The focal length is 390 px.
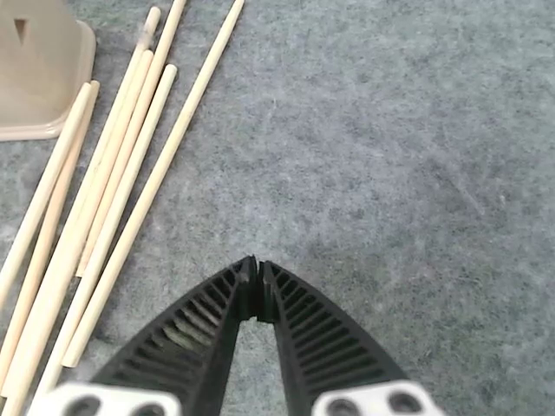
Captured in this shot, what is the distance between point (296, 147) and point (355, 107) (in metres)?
0.035

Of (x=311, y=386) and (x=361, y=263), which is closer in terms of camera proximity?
(x=311, y=386)

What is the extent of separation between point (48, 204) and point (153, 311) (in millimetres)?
69

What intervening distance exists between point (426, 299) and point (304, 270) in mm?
50

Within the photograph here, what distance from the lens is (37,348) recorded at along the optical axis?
15.4cm

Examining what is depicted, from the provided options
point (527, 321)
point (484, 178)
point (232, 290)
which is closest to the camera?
point (232, 290)

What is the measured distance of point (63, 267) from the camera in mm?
164

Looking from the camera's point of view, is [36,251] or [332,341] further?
[36,251]

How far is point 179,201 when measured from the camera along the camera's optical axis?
17.8cm

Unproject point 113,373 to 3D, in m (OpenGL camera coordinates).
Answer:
(-0.036, -0.034, -0.081)

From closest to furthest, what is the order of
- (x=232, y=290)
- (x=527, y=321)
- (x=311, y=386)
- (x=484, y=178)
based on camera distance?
1. (x=311, y=386)
2. (x=232, y=290)
3. (x=527, y=321)
4. (x=484, y=178)

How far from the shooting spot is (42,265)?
169 mm

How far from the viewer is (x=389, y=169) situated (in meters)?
0.177

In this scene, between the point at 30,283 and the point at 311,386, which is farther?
the point at 30,283

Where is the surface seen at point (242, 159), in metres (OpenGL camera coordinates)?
(-0.021, 0.023, -0.183)

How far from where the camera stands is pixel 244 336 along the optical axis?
0.157 meters

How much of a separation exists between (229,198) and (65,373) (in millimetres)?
96

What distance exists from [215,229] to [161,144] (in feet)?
0.169

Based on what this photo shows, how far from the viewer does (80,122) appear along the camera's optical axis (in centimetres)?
18.8

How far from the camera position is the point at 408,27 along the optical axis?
0.202 meters

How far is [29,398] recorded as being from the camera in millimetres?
151

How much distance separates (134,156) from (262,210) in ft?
0.212

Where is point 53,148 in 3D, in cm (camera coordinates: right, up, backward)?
(-11.3, 2.9, -19.0)
